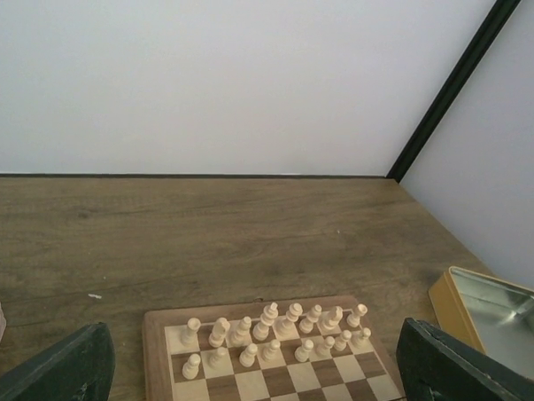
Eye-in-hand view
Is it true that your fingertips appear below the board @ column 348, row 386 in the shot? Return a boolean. False
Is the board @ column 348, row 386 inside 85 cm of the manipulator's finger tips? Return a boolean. True
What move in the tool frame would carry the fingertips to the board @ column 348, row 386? Right 10.4 cm; down 26.1 cm; forward 19.6 cm
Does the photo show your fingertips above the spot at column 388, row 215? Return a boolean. False
